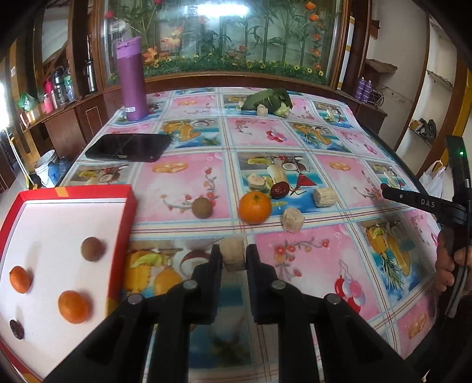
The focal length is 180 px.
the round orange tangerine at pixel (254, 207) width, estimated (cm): 3.4
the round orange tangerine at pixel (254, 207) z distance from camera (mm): 179
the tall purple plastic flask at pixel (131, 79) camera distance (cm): 30.1
